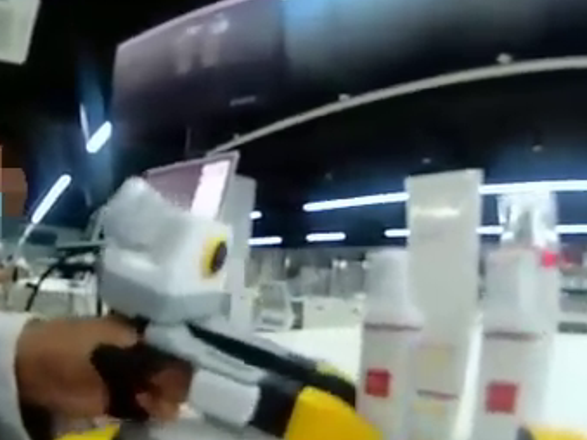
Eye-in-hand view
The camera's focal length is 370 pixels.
the surface at 324,139 range from camera (meters): 4.46
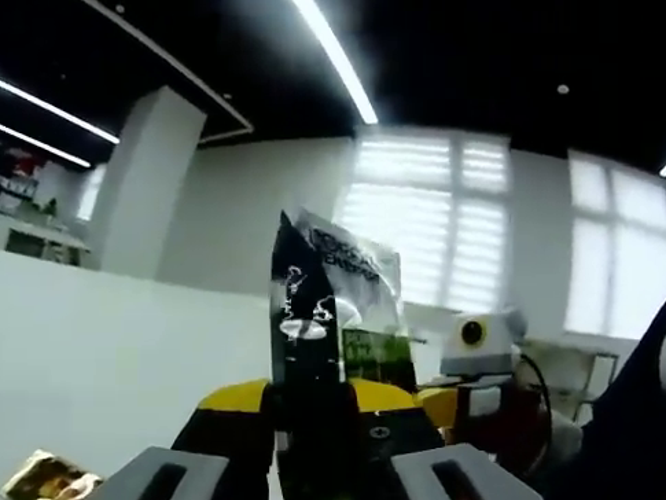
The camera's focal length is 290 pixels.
the surface at 209,223 range from camera (meters): 3.39
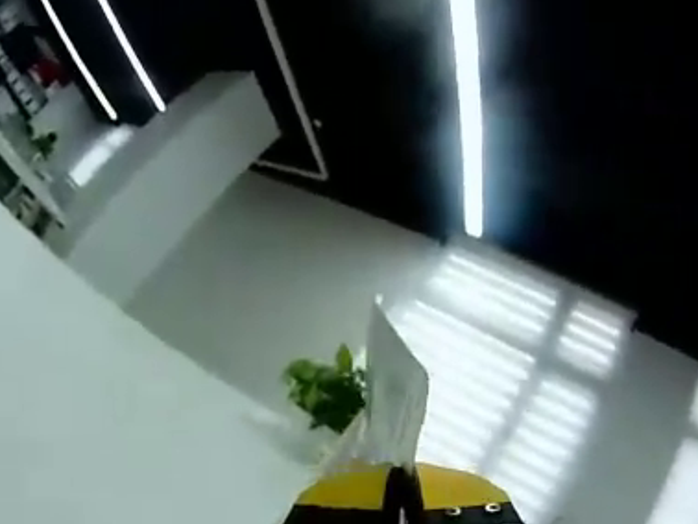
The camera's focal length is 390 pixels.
the surface at 264,17 range from camera (meters): 2.32
